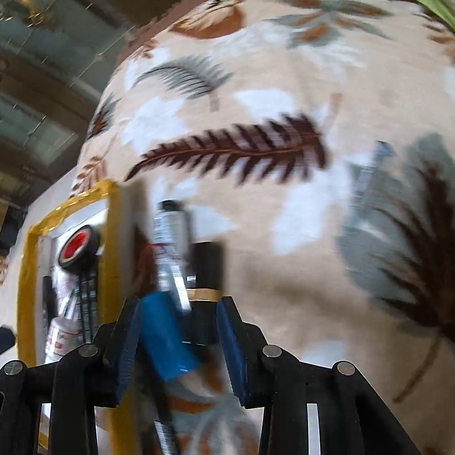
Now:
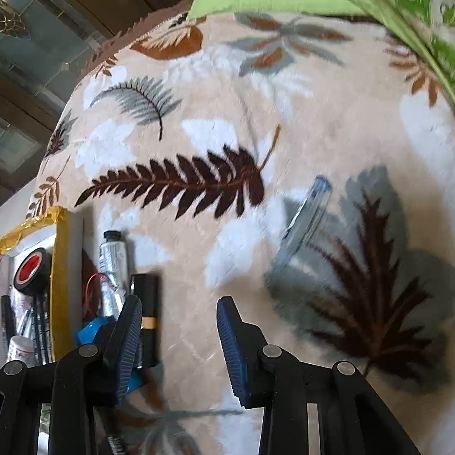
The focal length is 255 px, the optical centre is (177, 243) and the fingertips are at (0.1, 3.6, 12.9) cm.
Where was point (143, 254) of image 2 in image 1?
[204, 224]
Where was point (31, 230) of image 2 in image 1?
[76, 207]
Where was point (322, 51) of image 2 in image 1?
[365, 25]
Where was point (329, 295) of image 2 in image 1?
[401, 260]
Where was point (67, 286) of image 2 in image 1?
[117, 261]
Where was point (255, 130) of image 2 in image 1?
[312, 98]
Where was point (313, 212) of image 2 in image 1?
[378, 176]
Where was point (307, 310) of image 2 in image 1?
[380, 276]
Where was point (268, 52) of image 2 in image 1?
[313, 27]
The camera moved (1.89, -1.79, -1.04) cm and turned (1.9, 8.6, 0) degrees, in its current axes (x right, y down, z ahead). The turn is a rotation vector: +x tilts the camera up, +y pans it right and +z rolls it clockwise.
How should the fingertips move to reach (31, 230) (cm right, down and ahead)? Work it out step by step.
Same point in image 1: (76, 207)
Lens distortion: large, but it mostly cancels out here
Corrected for the turn = (76, 207) rotated by (-1.9, -8.6, 0) degrees = (29, 213)
Disparity in y = 213 - 230 = -17 px
Pixels from centre = 213 - 243 = -30 px
Depth = (focal length · move down - pixels from centre · move ahead) / disparity = (255 · (-1.79) - (-30) · (-1.04)) / (-17) = (-456.45 - 31.2) / (-17) = -487.65 / (-17) = 28.7 cm
Right of the camera ≈ -18.8 cm
Down from the camera ≈ -1.7 cm
Offset = (right, down, depth) - fingertips = (-18.8, -1.7, 28.7) - (0.1, 3.6, 12.9) = (-18.9, -5.3, 15.8) cm
If I closed now, would that point be between the fingertips? no
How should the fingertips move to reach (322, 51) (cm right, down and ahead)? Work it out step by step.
Same point in image 1: (365, 25)
Lens distortion: too large to triangulate
Depth ≈ 15.9 cm
Right of the camera ≈ 13.7 cm
Down from the camera ≈ -18.2 cm
Offset = (right, down, depth) - fingertips = (13.7, -18.2, 15.9) - (0.1, 3.6, 12.9) = (13.6, -21.8, 3.0) cm
If I closed now, would that point be between the fingertips? no
